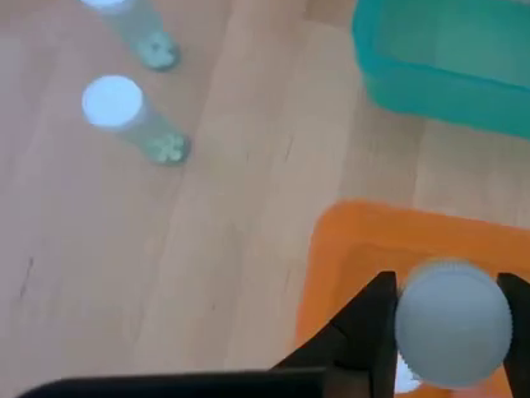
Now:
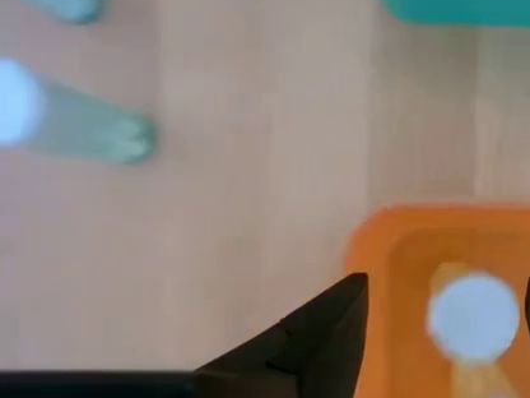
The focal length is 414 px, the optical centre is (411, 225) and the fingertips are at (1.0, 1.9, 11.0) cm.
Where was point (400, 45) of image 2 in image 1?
[372, 121]
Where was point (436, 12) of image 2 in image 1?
[399, 103]
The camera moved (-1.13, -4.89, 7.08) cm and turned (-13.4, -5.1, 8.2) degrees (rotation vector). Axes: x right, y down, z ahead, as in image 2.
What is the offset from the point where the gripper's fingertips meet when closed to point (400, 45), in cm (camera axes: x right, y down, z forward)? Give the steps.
In image 1: (372, 121)
Lens distortion: small
Without the rotation = (372, 121) rotated by (13.4, 5.1, -8.2) degrees = (384, 16)
Parallax in y = 16 - 45 = -29 px
Pixels from centre = 16 - 225 = -209 px
Depth = (focal length × move down - pixels from centre × move ahead) / parallax = (414 × (-4.89) - (-209) × 7.08) / (-29) = (-2024.46 - (-1479.72)) / (-29) = -544.74 / (-29) = 18.8 cm
Right of the camera = (x - centre x) × depth / focal length = (400 - 411) × 18.8 / 414 = -0.5 cm
Down from the camera = (y - centre y) × depth / focal length = (45 - 225) × 18.8 / 414 = -8.2 cm
Offset = (right, down, depth) - fingertips = (-0.5, -8.2, 18.8) - (1.0, 1.9, 11.0) = (-1.5, -10.1, 7.8) cm
Between the fingers? no
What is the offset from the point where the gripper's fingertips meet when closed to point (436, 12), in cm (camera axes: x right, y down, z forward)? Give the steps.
In image 1: (399, 103)
Lens distortion: small
Without the rotation = (399, 103) rotated by (13.4, 5.1, -8.2) degrees = (410, -11)
Parallax in x = 410 - 436 = -26 px
Pixels from centre = 410 - 411 = -1 px
Depth = (focal length × move right - pixels from centre × move ahead) / parallax = (414 × (-1.13) - (-1) × 7.08) / (-26) = (-467.82 - (-7.08)) / (-26) = -460.74 / (-26) = 17.7 cm
Right of the camera = (x - centre x) × depth / focal length = (436 - 411) × 17.7 / 414 = 1.1 cm
Down from the camera = (y - centre y) × depth / focal length = (12 - 225) × 17.7 / 414 = -9.1 cm
Offset = (right, down, depth) - fingertips = (1.1, -9.1, 17.7) - (1.0, 1.9, 11.0) = (0.1, -11.0, 6.7) cm
Between the fingers? no
